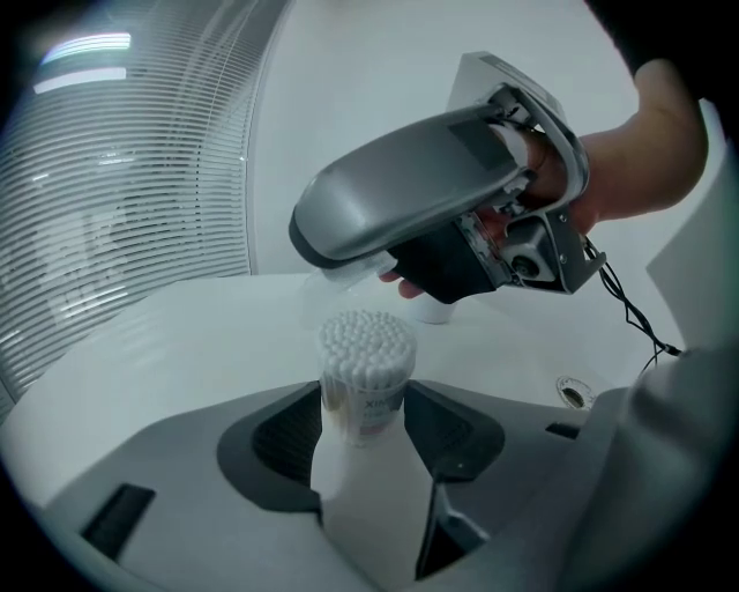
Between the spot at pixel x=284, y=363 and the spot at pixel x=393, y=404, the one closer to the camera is the spot at pixel x=393, y=404.
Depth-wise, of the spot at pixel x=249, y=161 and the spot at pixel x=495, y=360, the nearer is the spot at pixel x=495, y=360.
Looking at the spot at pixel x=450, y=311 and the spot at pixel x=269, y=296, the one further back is the spot at pixel x=269, y=296.
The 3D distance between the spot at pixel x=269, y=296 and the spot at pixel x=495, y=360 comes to 38.4 centimeters.
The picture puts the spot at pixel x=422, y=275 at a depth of 12.8 centimeters.
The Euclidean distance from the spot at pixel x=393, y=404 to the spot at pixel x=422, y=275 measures 9.1 centimeters.
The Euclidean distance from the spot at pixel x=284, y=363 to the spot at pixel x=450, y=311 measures 23.2 centimeters.
